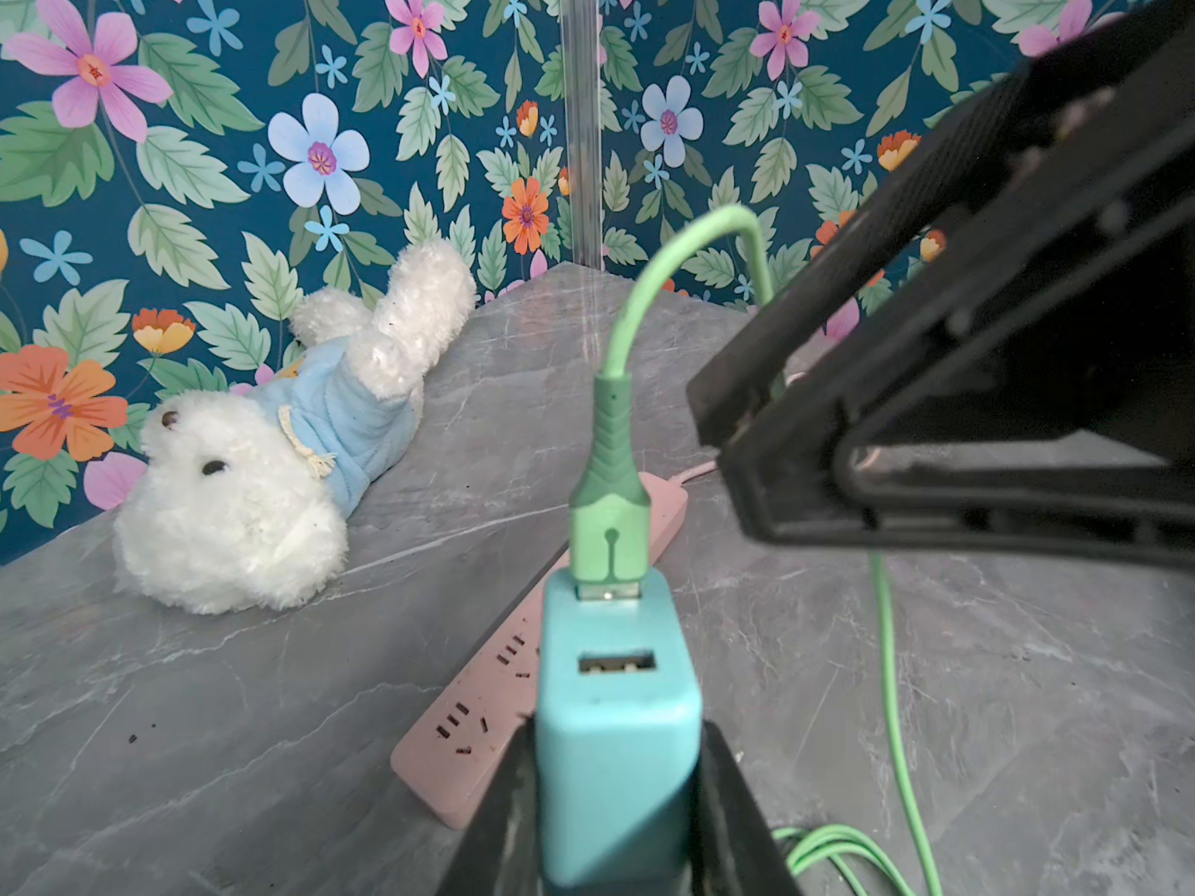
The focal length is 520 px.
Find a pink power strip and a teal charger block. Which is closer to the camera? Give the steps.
Pink power strip: at (447, 754), depth ≈ 24.6 cm
Teal charger block: at (617, 725), depth ≈ 7.0 cm
Comparison: 7.0 < 24.6
Answer: teal charger block
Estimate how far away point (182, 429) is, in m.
0.290
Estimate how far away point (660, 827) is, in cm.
6.8
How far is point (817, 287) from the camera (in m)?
0.095
